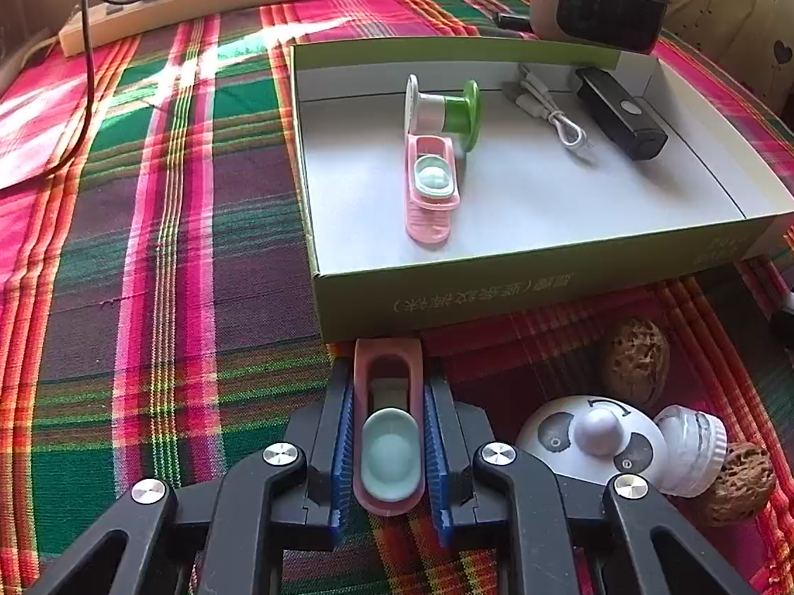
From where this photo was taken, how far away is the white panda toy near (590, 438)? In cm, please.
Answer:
About 9.6 cm
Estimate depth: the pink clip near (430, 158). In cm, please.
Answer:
About 15.7 cm
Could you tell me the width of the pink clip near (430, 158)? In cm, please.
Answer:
About 1.8 cm
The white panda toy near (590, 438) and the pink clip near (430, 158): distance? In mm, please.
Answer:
About 109 mm
